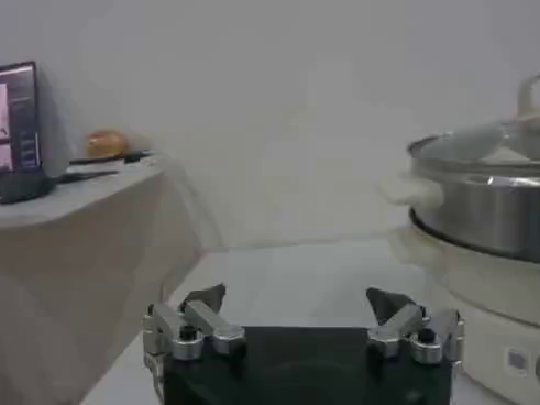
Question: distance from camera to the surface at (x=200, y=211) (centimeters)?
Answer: 81.3 centimeters

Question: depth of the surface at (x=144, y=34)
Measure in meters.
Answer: 0.729 meters

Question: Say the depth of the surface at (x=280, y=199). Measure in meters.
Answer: 0.772 meters

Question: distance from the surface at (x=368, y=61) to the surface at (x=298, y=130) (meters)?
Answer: 0.182 meters

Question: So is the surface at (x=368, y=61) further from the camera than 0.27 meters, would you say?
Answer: yes

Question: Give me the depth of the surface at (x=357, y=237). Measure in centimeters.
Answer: 75.2 centimeters

